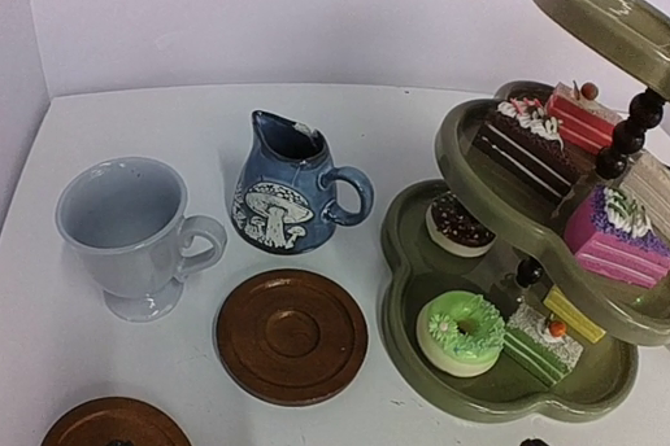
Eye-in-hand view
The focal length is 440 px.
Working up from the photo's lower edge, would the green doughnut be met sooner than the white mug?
yes
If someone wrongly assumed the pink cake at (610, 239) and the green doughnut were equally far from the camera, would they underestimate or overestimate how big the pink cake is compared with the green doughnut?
overestimate
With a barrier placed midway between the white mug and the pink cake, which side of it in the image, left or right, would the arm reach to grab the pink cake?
right
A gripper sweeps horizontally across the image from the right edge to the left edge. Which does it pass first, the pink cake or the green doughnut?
the pink cake
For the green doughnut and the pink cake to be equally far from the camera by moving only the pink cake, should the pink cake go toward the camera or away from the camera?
away from the camera
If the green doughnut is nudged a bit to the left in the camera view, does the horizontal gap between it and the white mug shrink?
yes
